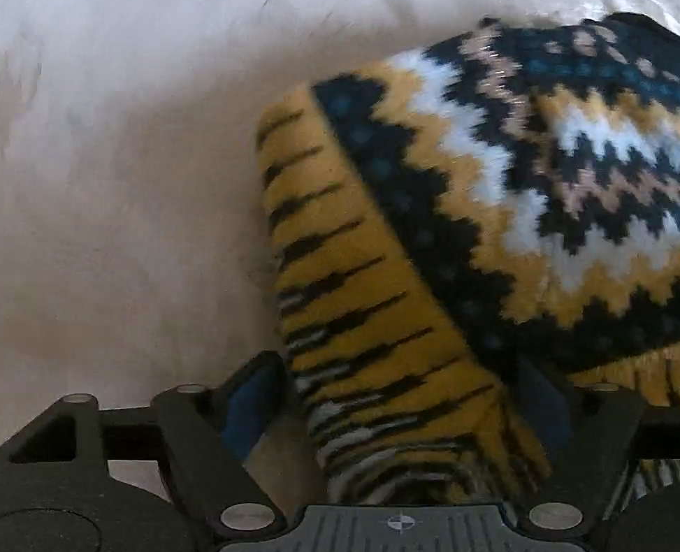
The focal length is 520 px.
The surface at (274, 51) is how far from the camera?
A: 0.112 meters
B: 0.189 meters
B: 0.189 meters
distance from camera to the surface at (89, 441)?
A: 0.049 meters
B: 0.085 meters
B: 0.085 meters
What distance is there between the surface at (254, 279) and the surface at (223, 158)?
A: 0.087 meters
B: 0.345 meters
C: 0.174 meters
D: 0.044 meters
D: 0.044 meters
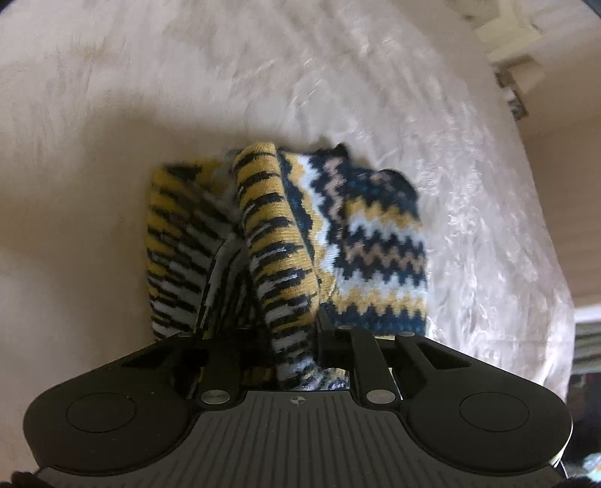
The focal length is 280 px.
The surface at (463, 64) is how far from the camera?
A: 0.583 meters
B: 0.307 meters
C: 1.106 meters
A: 0.583 meters
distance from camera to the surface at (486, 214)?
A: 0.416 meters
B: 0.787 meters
A: 0.416 meters
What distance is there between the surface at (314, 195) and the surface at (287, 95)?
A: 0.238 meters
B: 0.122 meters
B: 0.122 meters
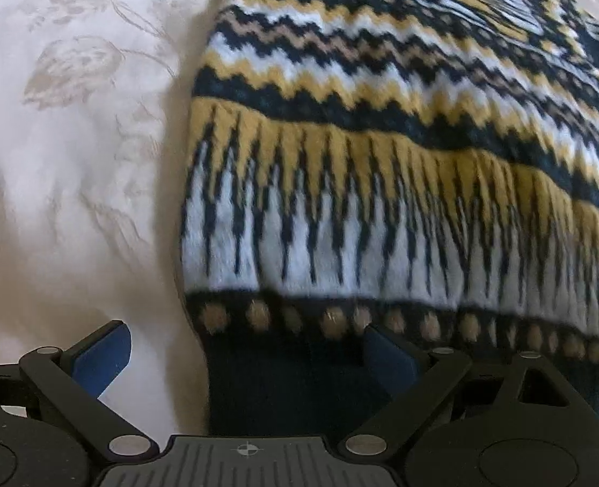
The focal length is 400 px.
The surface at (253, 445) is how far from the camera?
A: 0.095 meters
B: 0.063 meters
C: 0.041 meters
B: 0.063 meters
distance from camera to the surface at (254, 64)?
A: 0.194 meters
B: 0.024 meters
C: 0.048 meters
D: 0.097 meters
A: 0.194 meters
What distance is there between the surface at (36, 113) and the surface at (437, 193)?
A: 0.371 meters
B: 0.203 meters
B: 0.203 meters
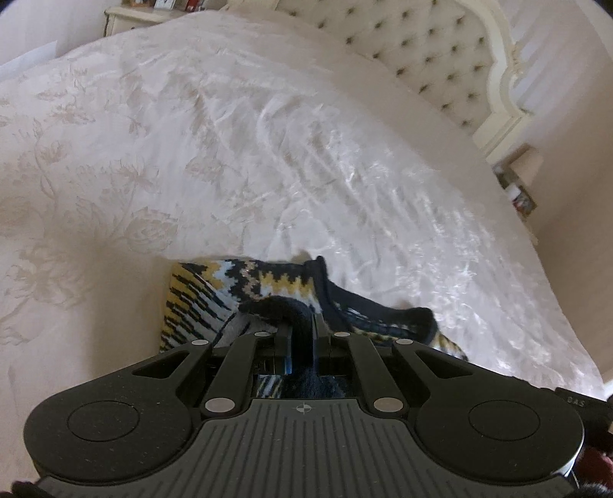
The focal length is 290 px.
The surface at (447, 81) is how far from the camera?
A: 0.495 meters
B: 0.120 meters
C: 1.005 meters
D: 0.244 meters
C: 1.005 meters
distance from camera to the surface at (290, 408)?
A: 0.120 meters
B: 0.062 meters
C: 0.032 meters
B: 0.062 meters
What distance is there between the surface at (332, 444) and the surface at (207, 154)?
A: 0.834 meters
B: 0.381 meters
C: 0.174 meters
B: 0.381 meters
